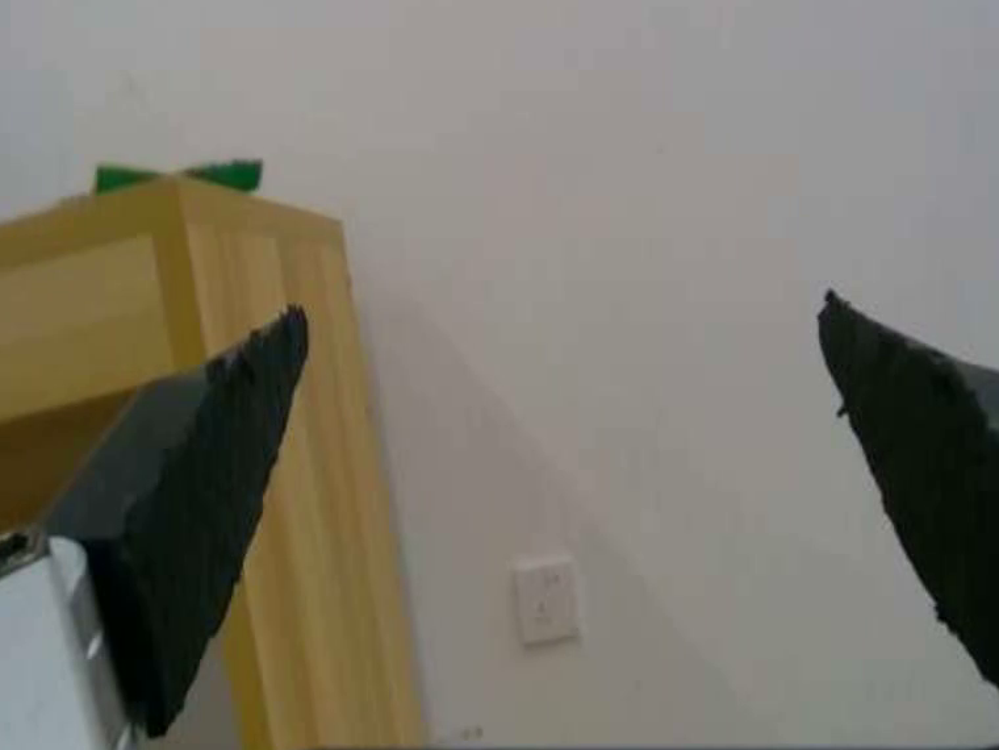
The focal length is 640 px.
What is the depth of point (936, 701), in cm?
90.1
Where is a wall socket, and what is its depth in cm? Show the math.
Location: (547, 613)
Endpoints: (517, 602), (576, 597)
Size in pixels = √((576 − 517)² + (602 − 597)²) = 59 px
Actual size ≈ 8.3 cm
Depth = focal length × actual size / size in pixels = 640 × 8.3 / 59 = 90.0 cm
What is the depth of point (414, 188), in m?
0.88
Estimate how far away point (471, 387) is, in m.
0.90
